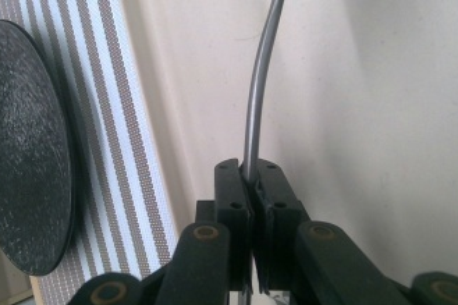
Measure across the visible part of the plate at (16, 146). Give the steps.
Real span ≈ 19.7 cm
Edge pixels: (3, 19), (42, 275)
Apparent span = √((42 − 3)² + (275 − 19)²) = 259 px
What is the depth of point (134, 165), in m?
0.186
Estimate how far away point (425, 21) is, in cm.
9.0
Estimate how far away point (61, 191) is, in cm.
22.0
